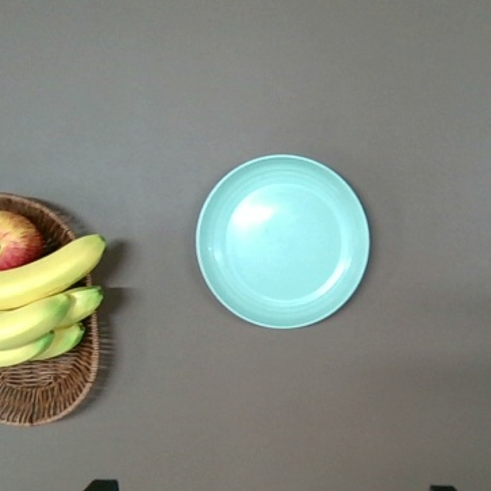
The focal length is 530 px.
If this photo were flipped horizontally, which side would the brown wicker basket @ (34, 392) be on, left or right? right
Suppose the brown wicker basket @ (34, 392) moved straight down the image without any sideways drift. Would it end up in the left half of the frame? yes
